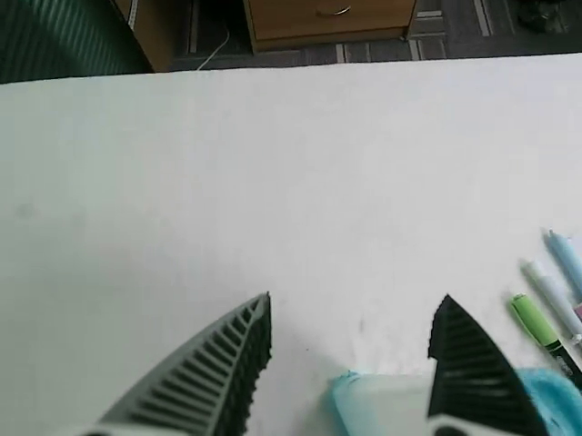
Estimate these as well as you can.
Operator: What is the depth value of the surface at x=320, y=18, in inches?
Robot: 46.9 in.
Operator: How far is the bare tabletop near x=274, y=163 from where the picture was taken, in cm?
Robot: 34.1 cm.
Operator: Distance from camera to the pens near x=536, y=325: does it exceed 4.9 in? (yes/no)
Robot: Yes.
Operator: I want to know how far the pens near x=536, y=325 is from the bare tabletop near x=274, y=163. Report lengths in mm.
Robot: 234 mm.
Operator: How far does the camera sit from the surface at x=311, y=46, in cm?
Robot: 128.9 cm.
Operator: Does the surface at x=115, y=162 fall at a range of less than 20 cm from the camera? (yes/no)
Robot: No.
